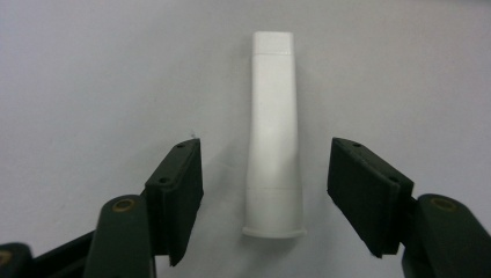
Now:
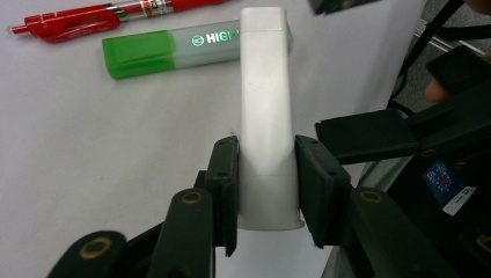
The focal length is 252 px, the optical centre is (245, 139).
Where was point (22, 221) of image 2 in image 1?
[192, 90]
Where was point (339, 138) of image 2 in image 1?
moved
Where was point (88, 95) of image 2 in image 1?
out of view
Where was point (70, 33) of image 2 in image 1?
out of view
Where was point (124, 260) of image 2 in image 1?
on the gripper
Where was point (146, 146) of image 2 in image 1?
[327, 55]
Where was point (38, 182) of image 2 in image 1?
[214, 58]
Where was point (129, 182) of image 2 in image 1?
[301, 87]
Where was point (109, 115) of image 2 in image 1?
[296, 12]
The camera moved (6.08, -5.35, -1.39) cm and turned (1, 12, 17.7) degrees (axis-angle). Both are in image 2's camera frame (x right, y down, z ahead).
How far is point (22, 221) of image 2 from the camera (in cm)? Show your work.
Same point in image 1: (192, 90)
Lens distortion: small
With the camera's turn undone = (192, 90) rotated by (-1, -12, -17.7) degrees = (121, 119)
Disparity in y = 119 - 221 = -102 px
Pixels from centre = 119 - 139 = -20 px
Depth = (focal length · move down - pixels from centre · move ahead) / disparity = (252 · (-5.35) - (-20) · (-1.39)) / (-102) = (-1348.2 - 27.8) / (-102) = -1376 / (-102) = 13.5 cm
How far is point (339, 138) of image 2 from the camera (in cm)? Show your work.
Same point in image 1: it moved, so can't triangulate
Depth by eye ≈ 11.9 cm
